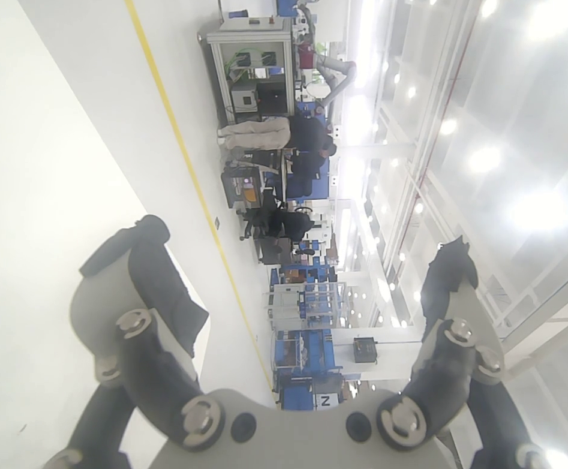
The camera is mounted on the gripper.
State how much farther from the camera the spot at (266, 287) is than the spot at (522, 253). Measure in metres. 2.05m
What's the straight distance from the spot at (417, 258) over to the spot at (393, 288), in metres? 1.07m
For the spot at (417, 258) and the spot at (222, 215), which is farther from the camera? the spot at (417, 258)
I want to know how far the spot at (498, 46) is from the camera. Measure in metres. 3.63m
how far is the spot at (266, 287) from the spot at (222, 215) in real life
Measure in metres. 2.88m
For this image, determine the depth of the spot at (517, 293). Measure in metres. 3.88m
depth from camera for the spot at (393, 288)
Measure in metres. 6.65m
